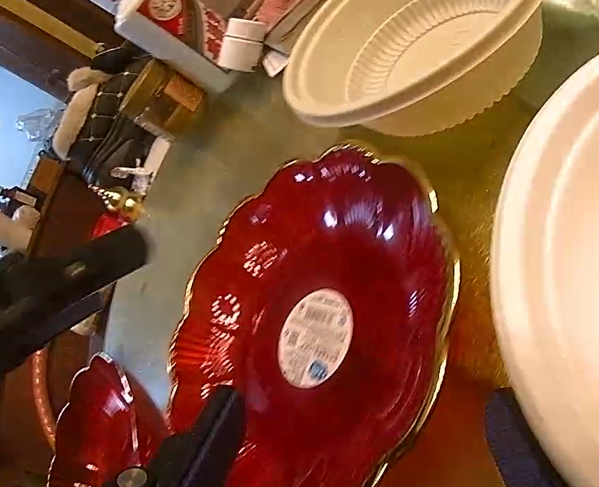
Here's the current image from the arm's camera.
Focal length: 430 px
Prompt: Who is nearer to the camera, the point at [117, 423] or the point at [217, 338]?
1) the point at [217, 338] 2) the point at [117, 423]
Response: 1) the point at [217, 338]

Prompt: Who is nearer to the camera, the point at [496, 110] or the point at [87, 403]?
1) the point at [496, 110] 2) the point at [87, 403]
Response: 1) the point at [496, 110]

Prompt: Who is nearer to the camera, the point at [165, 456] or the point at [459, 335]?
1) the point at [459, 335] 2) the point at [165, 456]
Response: 2) the point at [165, 456]

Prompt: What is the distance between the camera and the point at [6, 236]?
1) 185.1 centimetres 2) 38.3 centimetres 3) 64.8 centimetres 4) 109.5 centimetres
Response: 4) 109.5 centimetres

